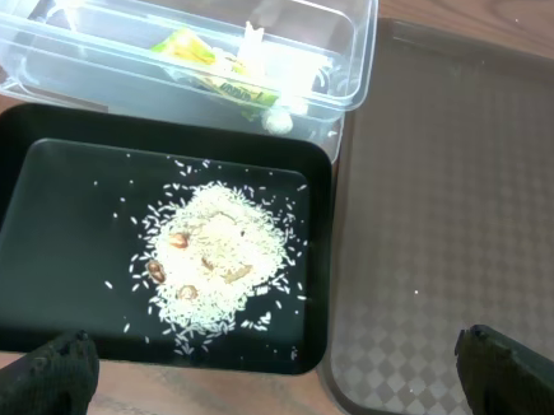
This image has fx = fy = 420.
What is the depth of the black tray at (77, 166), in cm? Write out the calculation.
Real size ≈ 19.0 cm
Opposite edges: (121, 359), (141, 120)
Size in pixels = √((141 − 121)² + (359 − 120)²) = 240 px
Distance = focal length × real size ÷ size in pixels = 420 × 19.0 ÷ 240 = 33.2 cm
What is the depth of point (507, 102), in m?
0.456
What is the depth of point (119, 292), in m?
0.323
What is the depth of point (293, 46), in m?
0.431
